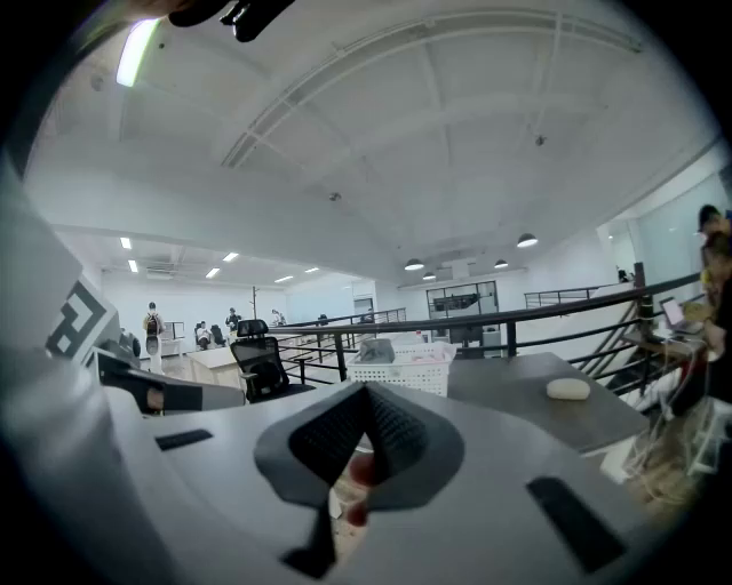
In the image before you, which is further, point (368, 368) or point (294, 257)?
point (294, 257)

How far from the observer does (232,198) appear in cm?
195.6

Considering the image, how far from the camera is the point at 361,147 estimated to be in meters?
2.253

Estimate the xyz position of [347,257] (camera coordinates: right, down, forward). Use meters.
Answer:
(-0.508, -0.955, 4.188)

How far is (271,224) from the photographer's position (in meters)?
2.554

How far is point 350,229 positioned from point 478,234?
13.655 ft

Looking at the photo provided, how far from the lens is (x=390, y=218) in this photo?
4341 millimetres

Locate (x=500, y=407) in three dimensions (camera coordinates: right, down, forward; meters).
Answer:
(0.464, 0.390, 0.455)

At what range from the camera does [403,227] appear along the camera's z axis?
4769 mm

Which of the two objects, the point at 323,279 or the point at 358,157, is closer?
the point at 358,157

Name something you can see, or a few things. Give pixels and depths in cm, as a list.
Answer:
- basket (403, 369): 51.9 cm

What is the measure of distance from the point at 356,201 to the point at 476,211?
3.247 meters

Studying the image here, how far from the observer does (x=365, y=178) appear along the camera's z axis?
9.899 feet

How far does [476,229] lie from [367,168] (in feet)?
13.050

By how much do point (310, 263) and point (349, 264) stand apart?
118.6 cm

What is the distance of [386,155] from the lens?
255.4 centimetres

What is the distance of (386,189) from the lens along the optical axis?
3.344 m

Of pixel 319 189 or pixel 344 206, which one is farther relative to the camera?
pixel 344 206
